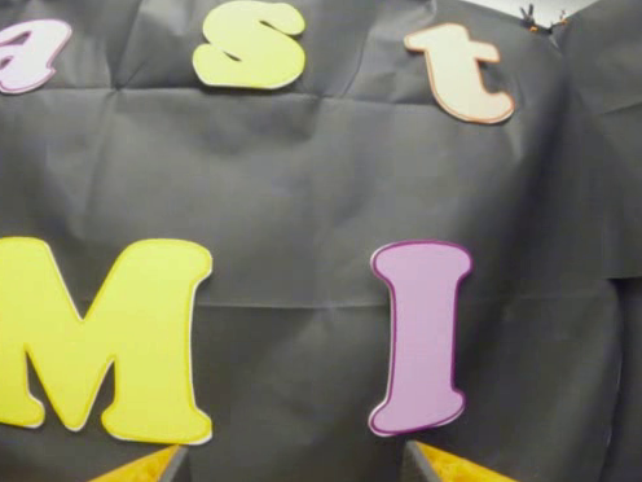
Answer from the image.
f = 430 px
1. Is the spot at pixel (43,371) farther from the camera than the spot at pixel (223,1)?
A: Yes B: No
B: No
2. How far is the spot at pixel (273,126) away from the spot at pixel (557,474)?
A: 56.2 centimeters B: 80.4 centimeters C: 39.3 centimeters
B: 80.4 centimeters
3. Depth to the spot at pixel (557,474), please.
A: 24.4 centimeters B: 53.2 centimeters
B: 53.2 centimeters
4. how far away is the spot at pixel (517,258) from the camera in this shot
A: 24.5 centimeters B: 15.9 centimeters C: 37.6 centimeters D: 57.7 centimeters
D: 57.7 centimeters
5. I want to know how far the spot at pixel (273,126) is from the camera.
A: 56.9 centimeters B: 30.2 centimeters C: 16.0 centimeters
A: 56.9 centimeters
